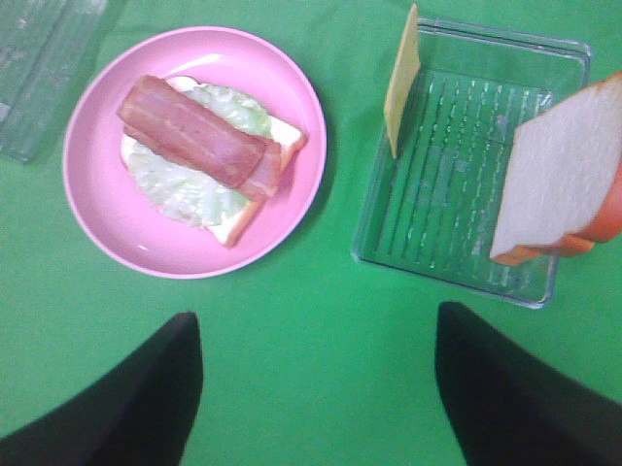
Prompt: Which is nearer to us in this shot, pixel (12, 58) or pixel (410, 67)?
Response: pixel (410, 67)

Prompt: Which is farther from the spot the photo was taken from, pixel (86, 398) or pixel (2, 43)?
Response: pixel (2, 43)

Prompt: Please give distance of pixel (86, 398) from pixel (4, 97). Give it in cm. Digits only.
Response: 45.1

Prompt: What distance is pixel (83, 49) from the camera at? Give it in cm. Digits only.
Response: 44.6

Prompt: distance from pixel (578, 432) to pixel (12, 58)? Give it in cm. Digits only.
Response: 52.3

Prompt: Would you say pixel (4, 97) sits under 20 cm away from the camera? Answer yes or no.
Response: no

